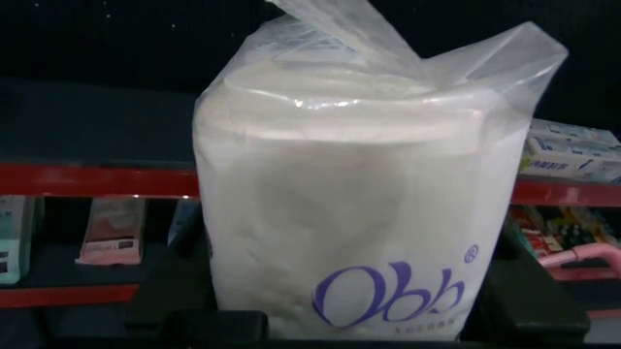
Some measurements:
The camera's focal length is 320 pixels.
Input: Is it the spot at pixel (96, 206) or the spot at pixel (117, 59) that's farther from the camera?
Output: The spot at pixel (96, 206).
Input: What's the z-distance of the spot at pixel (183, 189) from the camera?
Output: About 38.1 centimetres.
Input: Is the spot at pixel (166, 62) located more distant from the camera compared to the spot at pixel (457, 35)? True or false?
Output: False.
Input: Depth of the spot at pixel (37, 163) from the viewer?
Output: About 34.7 centimetres.
